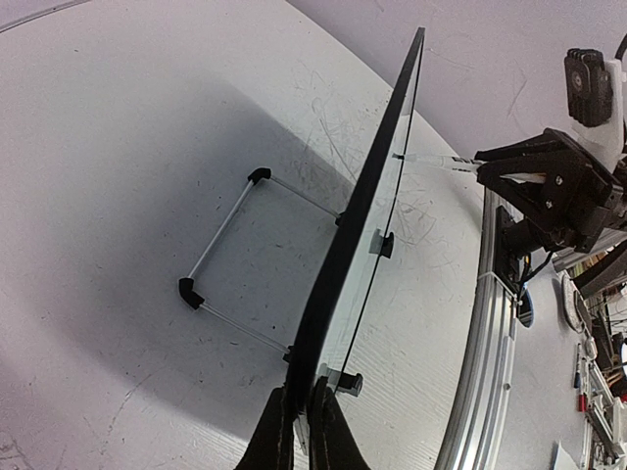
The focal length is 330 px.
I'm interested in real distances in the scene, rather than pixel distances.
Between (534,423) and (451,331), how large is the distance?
0.857 feet

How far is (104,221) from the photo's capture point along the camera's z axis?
234mm

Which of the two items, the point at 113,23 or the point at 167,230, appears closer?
the point at 167,230

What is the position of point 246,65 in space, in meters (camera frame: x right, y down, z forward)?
(-0.080, -0.223, 0.414)

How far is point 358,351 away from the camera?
0.303 m

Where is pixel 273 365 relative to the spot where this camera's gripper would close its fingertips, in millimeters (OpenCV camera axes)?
(-26, 60, 162)

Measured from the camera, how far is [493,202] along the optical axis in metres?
0.610

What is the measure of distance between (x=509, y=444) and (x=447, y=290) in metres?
0.252

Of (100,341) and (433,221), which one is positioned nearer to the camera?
(100,341)

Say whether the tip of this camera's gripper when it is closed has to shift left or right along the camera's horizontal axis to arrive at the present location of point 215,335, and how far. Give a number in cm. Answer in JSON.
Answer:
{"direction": "left", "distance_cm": 7.0}

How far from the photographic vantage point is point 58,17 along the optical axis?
28.6cm

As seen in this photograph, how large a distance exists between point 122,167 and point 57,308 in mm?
134

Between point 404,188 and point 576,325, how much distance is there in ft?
2.053

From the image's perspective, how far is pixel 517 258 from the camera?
526mm

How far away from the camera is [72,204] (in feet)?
0.736

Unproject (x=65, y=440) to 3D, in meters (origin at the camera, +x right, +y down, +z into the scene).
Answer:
(-0.160, 0.141, 0.150)

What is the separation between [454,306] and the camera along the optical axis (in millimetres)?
409

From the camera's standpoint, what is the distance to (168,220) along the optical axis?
264 mm

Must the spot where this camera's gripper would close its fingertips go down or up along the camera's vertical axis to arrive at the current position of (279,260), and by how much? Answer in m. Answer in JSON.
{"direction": "up", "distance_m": 0.022}

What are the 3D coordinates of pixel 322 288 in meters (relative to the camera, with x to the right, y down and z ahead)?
(0.004, 0.013, 0.075)

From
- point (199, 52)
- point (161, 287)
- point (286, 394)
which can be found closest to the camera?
point (286, 394)

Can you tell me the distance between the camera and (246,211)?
12.21 inches

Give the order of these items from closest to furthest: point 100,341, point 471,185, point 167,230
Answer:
point 100,341, point 167,230, point 471,185

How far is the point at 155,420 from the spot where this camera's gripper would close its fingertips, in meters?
0.164

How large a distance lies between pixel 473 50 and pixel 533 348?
562mm

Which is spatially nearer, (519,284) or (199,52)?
(199,52)

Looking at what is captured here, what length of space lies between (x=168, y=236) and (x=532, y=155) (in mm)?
293
